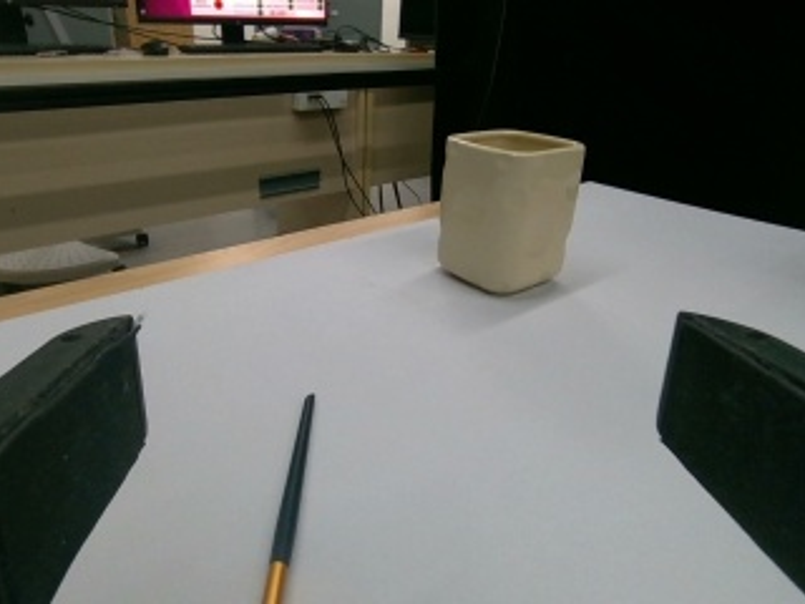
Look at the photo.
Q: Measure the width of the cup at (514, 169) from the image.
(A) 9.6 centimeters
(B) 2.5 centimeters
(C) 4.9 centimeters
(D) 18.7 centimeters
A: A
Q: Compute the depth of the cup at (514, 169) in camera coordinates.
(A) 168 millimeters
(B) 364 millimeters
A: B
